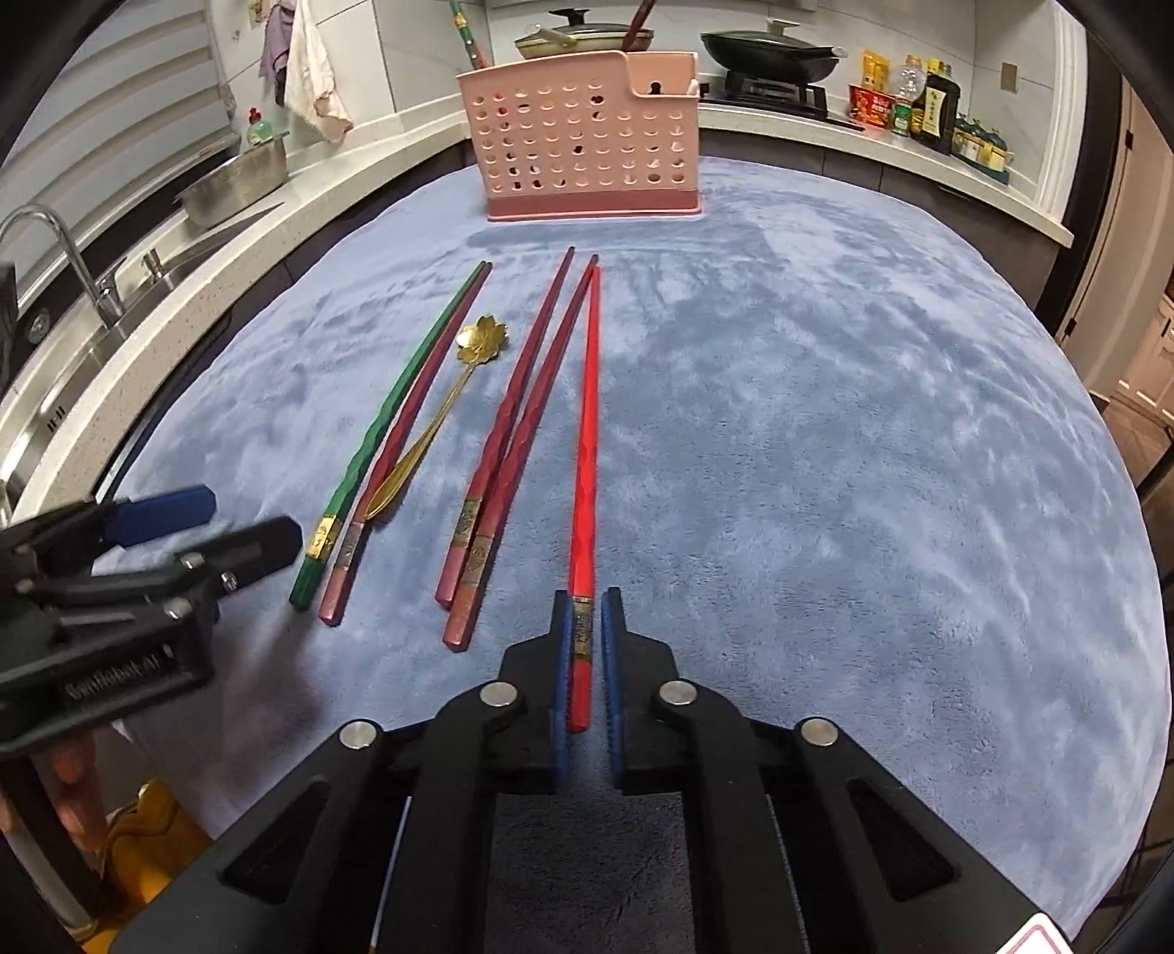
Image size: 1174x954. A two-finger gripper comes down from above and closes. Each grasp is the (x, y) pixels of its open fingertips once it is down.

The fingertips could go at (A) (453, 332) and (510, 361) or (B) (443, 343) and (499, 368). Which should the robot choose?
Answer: A

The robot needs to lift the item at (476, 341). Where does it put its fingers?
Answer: [[420, 365], [546, 325]]

